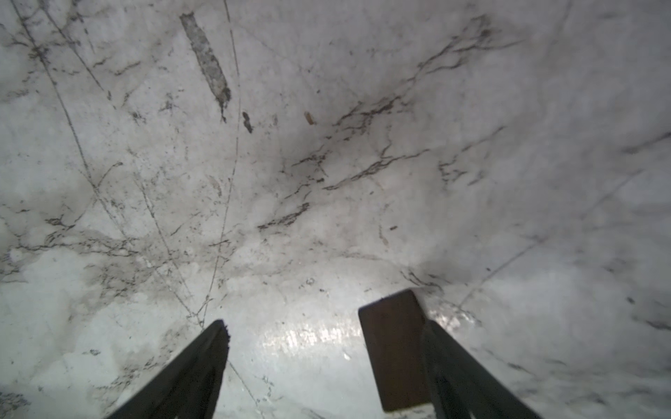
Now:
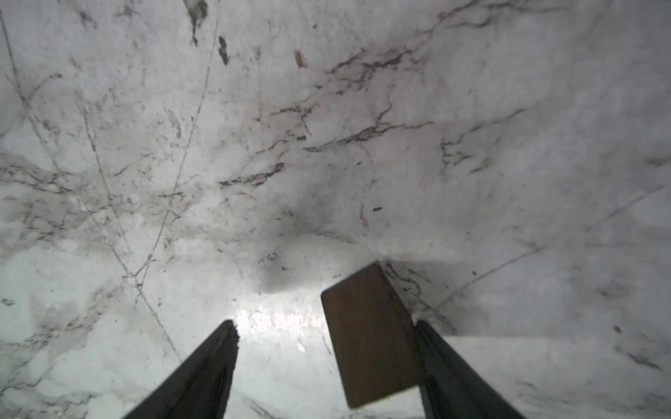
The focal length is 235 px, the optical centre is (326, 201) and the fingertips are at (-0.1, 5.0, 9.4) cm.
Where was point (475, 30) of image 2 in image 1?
[450, 71]
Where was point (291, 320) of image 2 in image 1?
[334, 333]
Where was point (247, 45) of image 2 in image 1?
[265, 115]
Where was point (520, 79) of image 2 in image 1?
[496, 103]
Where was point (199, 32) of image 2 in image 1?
[226, 111]
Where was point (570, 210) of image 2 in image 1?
[562, 202]
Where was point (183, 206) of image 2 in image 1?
[230, 251]
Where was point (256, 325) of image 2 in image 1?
[304, 342]
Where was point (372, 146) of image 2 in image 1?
[380, 177]
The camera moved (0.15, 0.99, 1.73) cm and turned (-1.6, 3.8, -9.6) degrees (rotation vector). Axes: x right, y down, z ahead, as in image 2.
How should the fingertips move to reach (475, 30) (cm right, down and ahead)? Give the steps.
Same point in image 1: (450, 71)
Lens distortion: small
Without the rotation = (450, 71) rotated by (1.6, -3.8, 9.6) degrees = (452, 88)
Parallax in y = 88 - 30 = 58 px
Pixels from centre = 88 - 201 = -113 px
Depth = (focal length * move down - pixels from centre * move ahead) / parallax = (235 * 0.99 - (-113) * 1.73) / 58 = (232.65 - (-195.49)) / 58 = 428.14 / 58 = 7.4 cm
Right of the camera ≈ 4.7 cm
Down from the camera ≈ -5.0 cm
Offset = (right, down, depth) - fingertips = (4.7, -5.0, 7.4) - (-0.1, 5.0, 9.4) = (4.8, -10.0, -2.0) cm
Is that point where the fingertips would close? no
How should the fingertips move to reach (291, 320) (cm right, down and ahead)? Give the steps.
Same point in image 1: (334, 333)
Lens distortion: small
Without the rotation = (334, 333) rotated by (1.6, -3.8, 9.6) degrees = (297, 323)
Parallax in x = 297 - 291 = 6 px, too small to triangulate
Depth ≈ 10.9 cm
Right of the camera ≈ -1.6 cm
Down from the camera ≈ 5.2 cm
Offset = (right, down, depth) - fingertips = (-1.6, 5.2, 10.9) - (-0.1, 5.0, 9.4) = (-1.5, 0.2, 1.5) cm
Is that point where the fingertips would close? maybe
